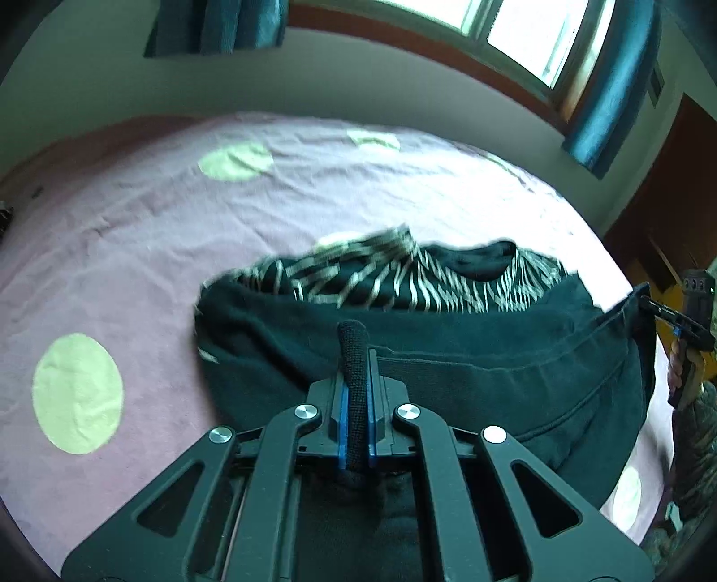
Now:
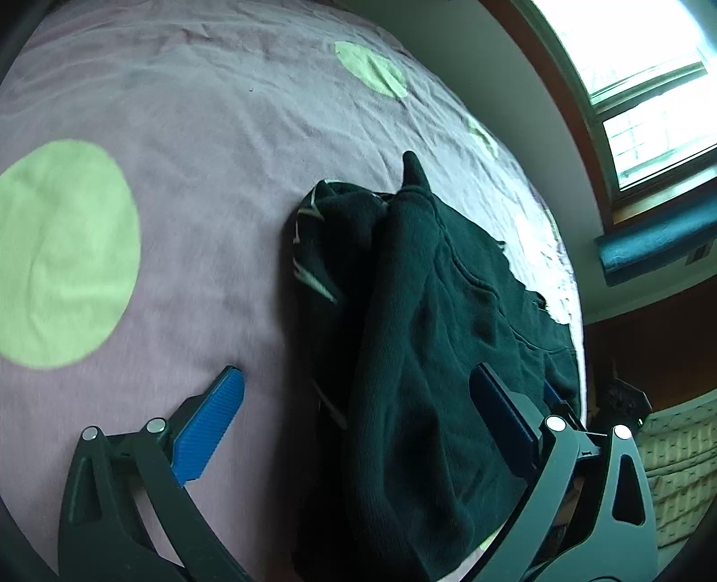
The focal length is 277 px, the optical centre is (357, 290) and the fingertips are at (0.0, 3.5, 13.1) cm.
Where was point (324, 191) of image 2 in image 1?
[201, 295]
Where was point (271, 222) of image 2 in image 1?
[184, 331]
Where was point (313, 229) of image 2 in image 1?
[199, 323]
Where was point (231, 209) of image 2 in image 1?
[159, 334]
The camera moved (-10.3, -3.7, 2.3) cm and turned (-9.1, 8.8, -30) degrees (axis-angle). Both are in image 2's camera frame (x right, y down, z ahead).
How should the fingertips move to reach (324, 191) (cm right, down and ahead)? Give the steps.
Same point in image 1: (201, 295)
Lens distortion: too large to triangulate
Depth ≈ 13.6 cm
Right of the camera ≈ -1.7 cm
Down from the camera ≈ -5.1 cm
Offset = (right, down, depth) - fingertips = (-1.7, -5.1, 13.6) - (0.0, 3.5, 13.1) = (-1.7, -8.6, 0.5) cm
If I closed now, would that point be between the fingertips? no
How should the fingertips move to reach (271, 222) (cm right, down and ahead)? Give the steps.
Same point in image 1: (184, 331)
Lens distortion: too large to triangulate
Depth ≈ 12.8 cm
Right of the camera ≈ -4.2 cm
Down from the camera ≈ -3.3 cm
Offset = (right, down, depth) - fingertips = (-4.2, -3.3, 12.8) - (0.0, 3.5, 13.1) = (-4.2, -6.8, -0.3) cm
If I closed now, would that point be between the fingertips? no
